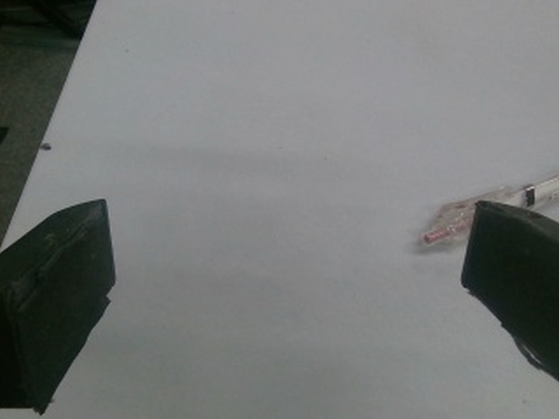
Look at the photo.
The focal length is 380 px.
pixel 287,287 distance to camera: 5.7 in
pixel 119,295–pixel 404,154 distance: 5.7 in
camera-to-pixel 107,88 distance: 7.2 in
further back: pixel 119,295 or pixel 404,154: Pixel 404,154
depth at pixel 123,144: 6.6 in
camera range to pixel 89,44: 7.8 in
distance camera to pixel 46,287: 2.4 in
